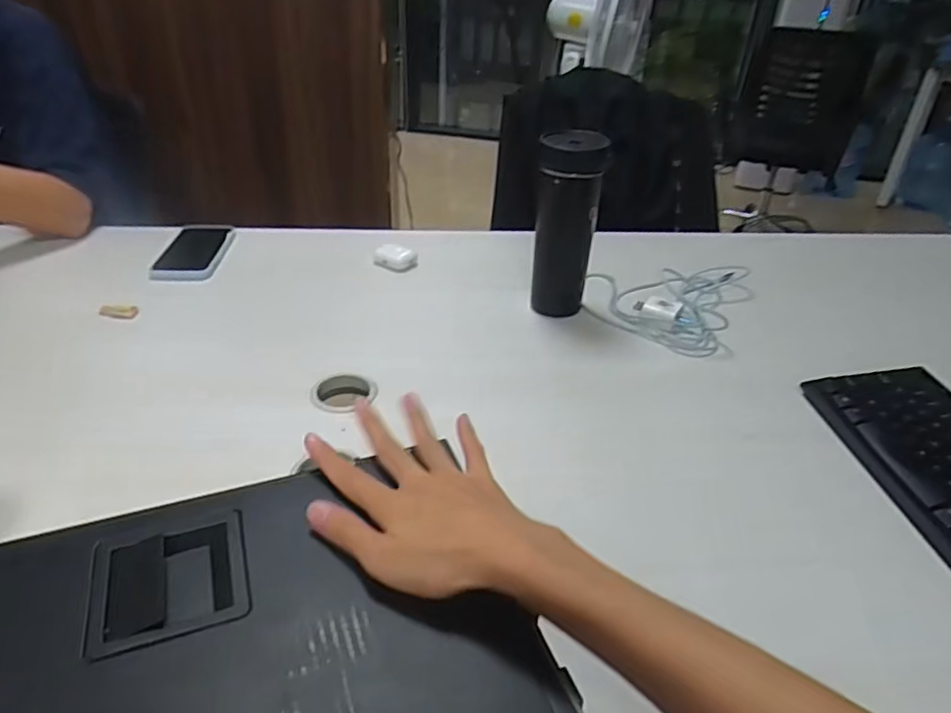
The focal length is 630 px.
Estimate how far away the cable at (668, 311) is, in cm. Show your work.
Edges: (584, 303), (753, 297)
Actual size parallel to the image plane ≈ 23.3 cm
Size in the image = √((753 − 584)² + (303 − 297)²) = 169 px
Depth = focal length × actual size / size in the image = 630 × 23.3 / 169 = 86.9 cm
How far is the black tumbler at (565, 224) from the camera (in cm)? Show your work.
Edges: (575, 129), (564, 317)
Actual size parallel to the image plane ≈ 23.4 cm
Size in the image = √((575 − 564)² + (317 − 129)²) = 188 px
Depth = focal length × actual size / size in the image = 630 × 23.4 / 188 = 78.4 cm
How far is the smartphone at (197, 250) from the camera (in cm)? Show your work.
Edges: (150, 277), (233, 229)
Actual size parallel to the image plane ≈ 14.2 cm
Size in the image = √((233 − 150)² + (277 − 229)²) = 96 px
Depth = focal length × actual size / size in the image = 630 × 14.2 / 96 = 93.2 cm
